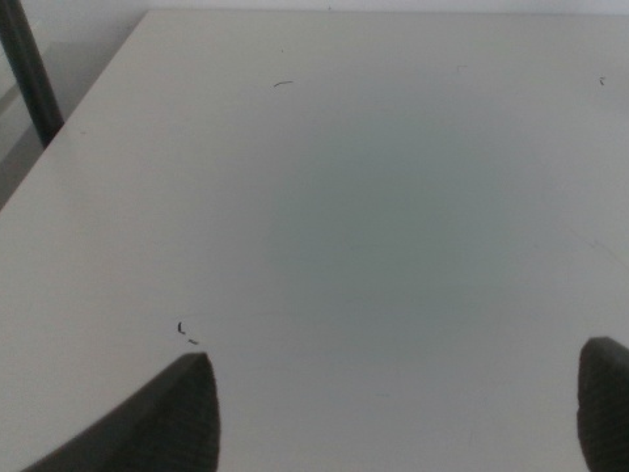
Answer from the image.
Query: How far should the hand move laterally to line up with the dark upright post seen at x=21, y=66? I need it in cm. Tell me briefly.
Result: 22.8 centimetres left, approximately.
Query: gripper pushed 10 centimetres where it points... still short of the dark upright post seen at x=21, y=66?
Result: yes
